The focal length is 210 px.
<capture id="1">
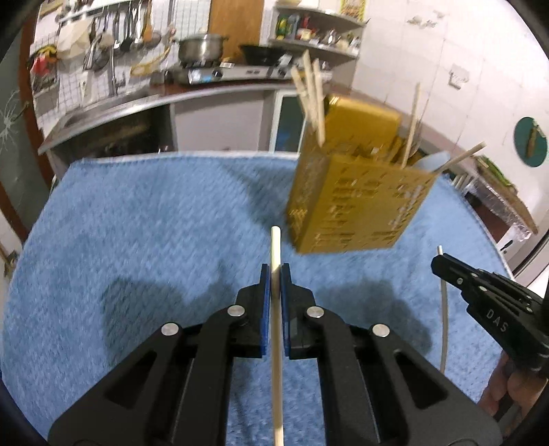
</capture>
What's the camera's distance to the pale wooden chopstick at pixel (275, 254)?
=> 13.1 cm.
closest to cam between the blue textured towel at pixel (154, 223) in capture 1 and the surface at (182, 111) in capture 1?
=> The blue textured towel at pixel (154, 223) in capture 1.
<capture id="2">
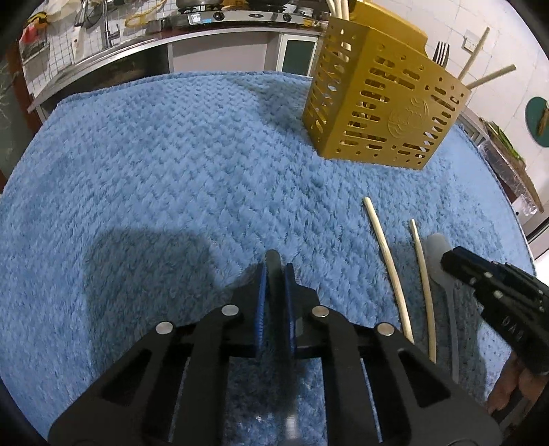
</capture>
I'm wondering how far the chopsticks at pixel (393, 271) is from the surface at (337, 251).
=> 4.6 cm.
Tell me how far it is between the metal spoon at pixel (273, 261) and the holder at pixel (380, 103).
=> 15.2 cm.
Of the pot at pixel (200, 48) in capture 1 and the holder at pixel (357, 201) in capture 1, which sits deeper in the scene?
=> The pot.
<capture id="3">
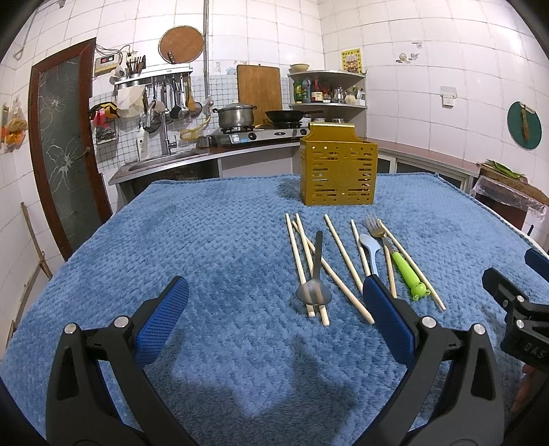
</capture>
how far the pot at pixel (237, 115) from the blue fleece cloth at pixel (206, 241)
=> 117.4 cm.
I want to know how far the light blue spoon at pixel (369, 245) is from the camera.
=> 27.3 cm.
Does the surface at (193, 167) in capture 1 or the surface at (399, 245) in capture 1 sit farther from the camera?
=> The surface at (193, 167) in capture 1.
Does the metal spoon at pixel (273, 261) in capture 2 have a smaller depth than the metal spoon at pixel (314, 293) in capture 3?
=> Yes.
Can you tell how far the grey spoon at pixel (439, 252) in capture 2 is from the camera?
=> 15.0 cm.
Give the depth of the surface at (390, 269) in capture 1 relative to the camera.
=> 24.7 cm.
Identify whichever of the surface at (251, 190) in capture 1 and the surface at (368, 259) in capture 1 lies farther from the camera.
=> The surface at (251, 190) in capture 1.
